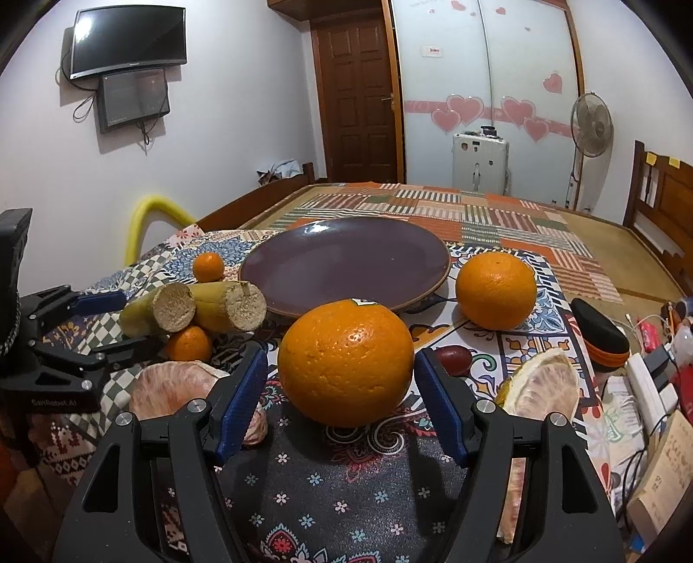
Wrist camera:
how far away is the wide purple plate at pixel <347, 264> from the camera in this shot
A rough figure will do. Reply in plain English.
Close to 26 cm.
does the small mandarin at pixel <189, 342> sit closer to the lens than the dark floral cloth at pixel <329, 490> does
No.
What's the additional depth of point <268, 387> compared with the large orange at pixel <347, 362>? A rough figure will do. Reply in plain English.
By about 5 cm.
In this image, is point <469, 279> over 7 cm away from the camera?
Yes.
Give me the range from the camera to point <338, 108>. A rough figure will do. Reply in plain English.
232 cm or so.
